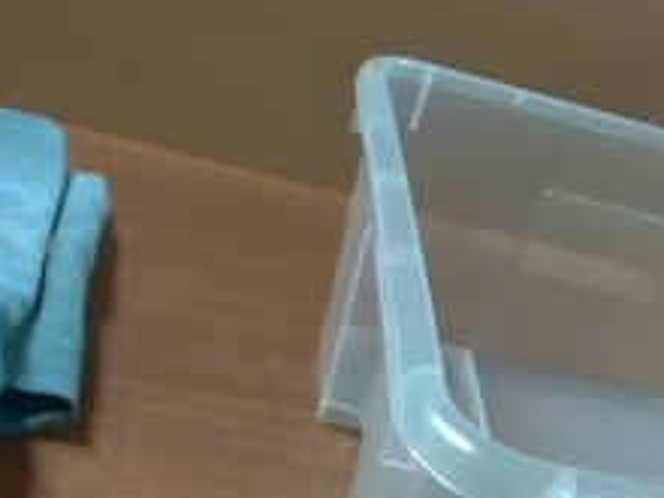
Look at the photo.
**Question:** Give the 3D distance separating point <104, 110> and point <547, 16>.
**Answer:** Around 27.3 centimetres

**Question:** How far is point <104, 110> from me, looking through this camera?
**Answer:** Around 60.8 centimetres

**Question:** Looking at this photo, what's the depth of point <89, 134>?
**Answer:** Around 61.3 centimetres

**Question:** Of point <547, 16> and point <574, 173>, which one is farther from the camera?
**Answer:** Point <547, 16>

**Question:** What is the direct line distance between point <89, 134> and point <324, 125>?
**Answer:** Around 14.7 centimetres

